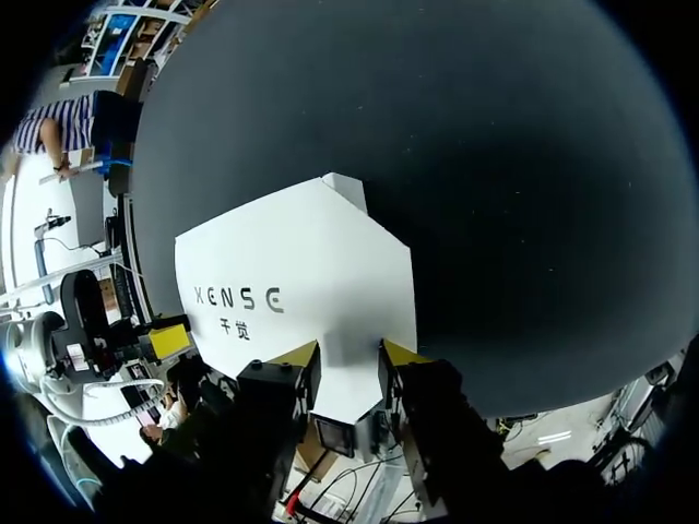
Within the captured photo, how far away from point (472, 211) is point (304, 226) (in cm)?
9.2

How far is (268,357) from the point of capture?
14.7cm

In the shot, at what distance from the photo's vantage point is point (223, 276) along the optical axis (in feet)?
0.51

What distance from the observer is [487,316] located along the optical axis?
11.9cm

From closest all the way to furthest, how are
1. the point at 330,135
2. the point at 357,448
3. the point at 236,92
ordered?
the point at 330,135 → the point at 236,92 → the point at 357,448

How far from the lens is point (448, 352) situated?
13.3 centimetres

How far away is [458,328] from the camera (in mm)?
128

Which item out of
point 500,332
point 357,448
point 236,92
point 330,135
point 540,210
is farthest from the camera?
point 357,448

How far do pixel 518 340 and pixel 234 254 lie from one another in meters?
0.20

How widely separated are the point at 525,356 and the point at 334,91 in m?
0.22

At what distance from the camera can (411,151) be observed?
121 mm

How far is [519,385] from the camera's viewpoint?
0.11 metres

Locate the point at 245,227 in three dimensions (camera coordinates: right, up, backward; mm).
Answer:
(-68, 23, -135)

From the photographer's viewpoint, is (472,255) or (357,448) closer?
(472,255)

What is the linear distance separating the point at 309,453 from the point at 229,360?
4.030ft

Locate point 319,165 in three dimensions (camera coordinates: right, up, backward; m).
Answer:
(-0.023, 0.067, -0.148)

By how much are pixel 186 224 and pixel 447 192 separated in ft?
1.00

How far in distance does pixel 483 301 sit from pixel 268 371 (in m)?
0.12

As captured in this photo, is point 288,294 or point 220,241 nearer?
point 288,294

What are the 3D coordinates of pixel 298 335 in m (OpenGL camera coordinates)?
(-0.032, -0.043, -0.129)

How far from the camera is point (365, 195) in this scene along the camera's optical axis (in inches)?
5.46

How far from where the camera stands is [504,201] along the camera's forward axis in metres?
0.10

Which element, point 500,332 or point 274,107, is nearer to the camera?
point 500,332
